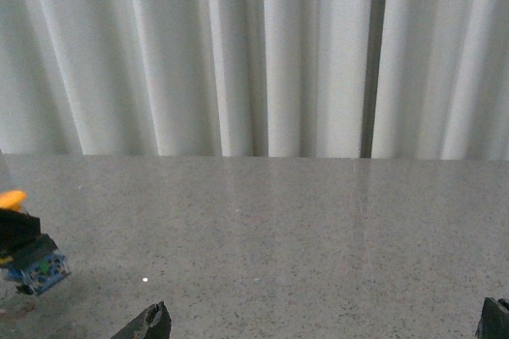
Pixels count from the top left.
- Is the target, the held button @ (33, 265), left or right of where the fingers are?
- left
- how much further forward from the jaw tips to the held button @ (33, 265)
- 0.159m
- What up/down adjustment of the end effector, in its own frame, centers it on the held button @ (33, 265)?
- down: 0.101m
